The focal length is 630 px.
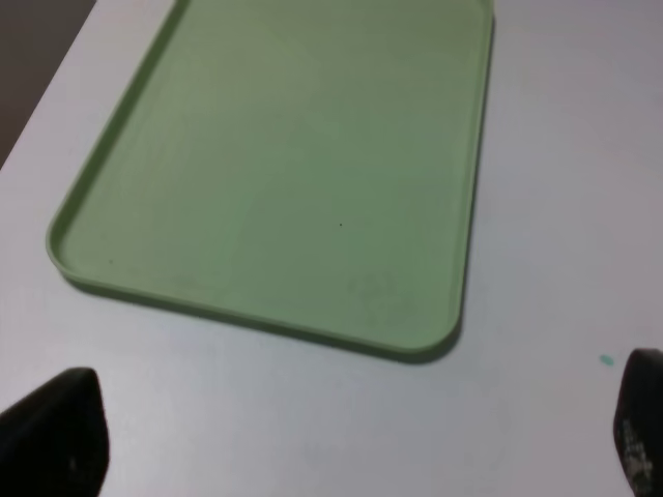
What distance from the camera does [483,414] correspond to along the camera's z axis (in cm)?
36.3

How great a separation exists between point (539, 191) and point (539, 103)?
0.303 ft

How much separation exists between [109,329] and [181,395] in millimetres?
61

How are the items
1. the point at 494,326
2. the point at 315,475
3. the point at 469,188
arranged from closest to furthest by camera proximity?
1. the point at 315,475
2. the point at 494,326
3. the point at 469,188

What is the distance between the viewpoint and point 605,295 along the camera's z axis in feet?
1.363

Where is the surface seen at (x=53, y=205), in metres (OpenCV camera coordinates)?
(-0.186, -0.031, 0.416)

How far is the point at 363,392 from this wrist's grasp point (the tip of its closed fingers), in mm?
246

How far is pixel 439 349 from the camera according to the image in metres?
0.383

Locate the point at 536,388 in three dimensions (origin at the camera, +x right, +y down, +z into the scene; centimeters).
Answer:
(11.8, 8.1, 37.5)

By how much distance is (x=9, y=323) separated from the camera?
0.369m

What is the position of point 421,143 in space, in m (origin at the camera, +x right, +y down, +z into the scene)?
(0.063, -0.082, 0.471)

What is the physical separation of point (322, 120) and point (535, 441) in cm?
26.7

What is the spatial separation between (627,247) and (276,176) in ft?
0.816

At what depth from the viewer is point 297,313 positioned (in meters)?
0.385

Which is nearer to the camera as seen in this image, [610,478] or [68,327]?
[610,478]

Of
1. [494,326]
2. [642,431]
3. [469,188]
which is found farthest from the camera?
[469,188]

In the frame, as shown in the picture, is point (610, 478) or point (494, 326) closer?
point (610, 478)

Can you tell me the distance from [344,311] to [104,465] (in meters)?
0.299

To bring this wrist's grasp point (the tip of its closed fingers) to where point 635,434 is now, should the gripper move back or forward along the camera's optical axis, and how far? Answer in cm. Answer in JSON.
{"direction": "back", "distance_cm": 3.2}

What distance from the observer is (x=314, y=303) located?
38.9 centimetres

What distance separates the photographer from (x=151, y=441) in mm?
110

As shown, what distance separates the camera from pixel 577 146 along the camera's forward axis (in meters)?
0.488

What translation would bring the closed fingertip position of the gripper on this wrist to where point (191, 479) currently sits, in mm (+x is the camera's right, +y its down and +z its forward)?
(-80, 89, 208)

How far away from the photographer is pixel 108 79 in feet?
1.583

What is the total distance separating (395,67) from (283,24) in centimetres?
10.2

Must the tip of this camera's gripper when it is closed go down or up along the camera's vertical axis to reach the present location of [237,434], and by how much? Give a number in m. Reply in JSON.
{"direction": "down", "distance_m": 0.069}

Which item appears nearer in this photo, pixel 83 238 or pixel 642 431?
pixel 642 431
